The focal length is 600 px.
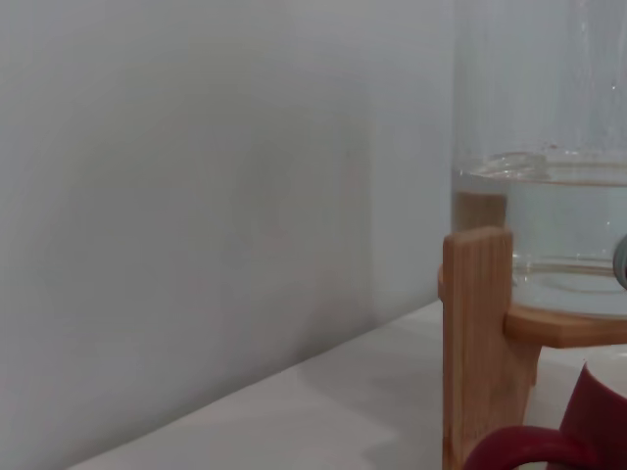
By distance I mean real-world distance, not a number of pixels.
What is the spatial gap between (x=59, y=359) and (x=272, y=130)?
196 mm

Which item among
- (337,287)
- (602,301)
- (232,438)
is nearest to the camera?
(602,301)

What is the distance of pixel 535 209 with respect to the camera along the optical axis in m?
0.28

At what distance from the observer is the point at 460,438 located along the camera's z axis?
0.942 ft

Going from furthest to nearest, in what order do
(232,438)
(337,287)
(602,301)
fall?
(337,287) > (232,438) > (602,301)

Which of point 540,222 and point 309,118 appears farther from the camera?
point 309,118

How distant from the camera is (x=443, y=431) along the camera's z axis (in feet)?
0.96

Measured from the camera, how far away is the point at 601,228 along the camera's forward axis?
0.27m

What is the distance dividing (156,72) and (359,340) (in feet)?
0.90

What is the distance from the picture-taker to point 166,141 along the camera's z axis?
35.4 centimetres

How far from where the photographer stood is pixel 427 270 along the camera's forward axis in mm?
571

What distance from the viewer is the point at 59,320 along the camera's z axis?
0.33 m

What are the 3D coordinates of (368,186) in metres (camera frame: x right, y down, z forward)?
(0.051, -0.042, 0.488)

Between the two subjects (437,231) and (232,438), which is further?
(437,231)

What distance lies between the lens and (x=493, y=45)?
0.31 m

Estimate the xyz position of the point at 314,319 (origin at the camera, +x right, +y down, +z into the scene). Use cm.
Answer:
(0.7, 6.6, 47.8)

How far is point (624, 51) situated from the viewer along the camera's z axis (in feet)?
0.96

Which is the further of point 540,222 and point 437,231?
point 437,231

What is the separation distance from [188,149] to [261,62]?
77 millimetres

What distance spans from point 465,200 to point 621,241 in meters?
0.08

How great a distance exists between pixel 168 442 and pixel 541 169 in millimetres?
264

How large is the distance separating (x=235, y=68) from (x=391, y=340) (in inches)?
10.11

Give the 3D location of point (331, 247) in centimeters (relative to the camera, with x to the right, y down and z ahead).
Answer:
(2.0, 0.8, 47.3)
